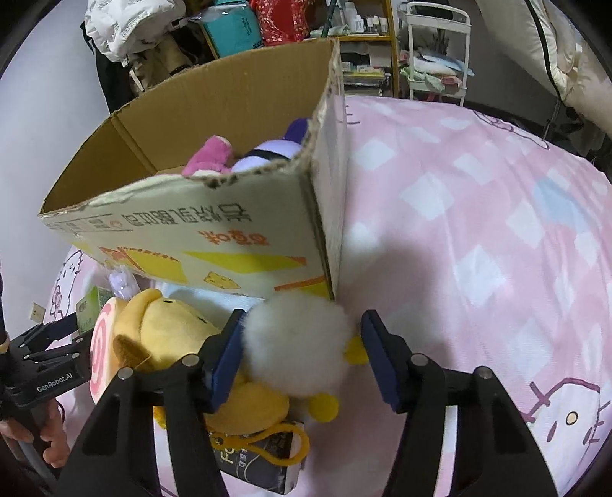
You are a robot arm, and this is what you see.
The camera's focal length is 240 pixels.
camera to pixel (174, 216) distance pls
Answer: It's about 0.067 meters away.
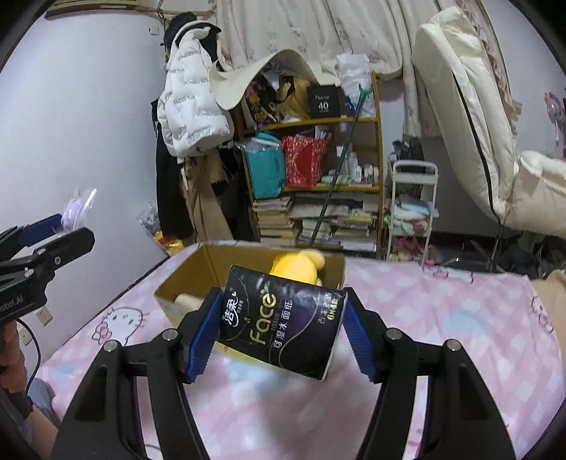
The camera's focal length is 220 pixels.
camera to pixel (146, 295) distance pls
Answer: It's about 0.445 meters away.
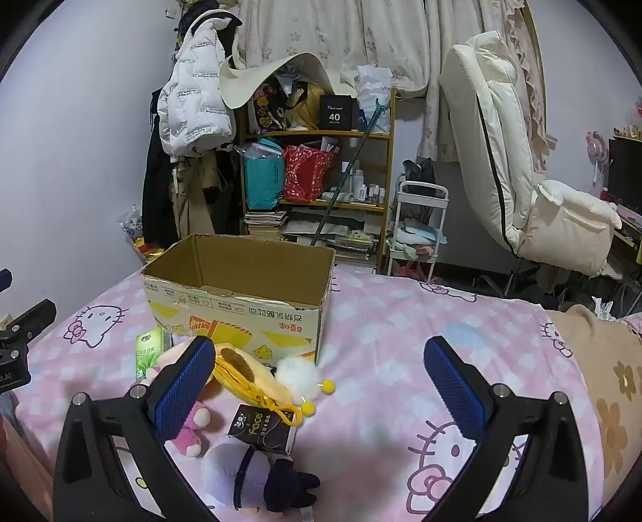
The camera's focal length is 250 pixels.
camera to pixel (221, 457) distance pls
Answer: It's about 0.160 meters away.
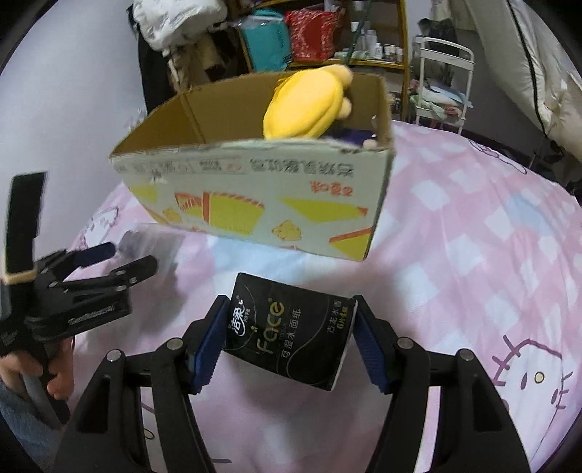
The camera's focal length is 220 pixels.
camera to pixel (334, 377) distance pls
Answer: It's about 0.090 meters away.
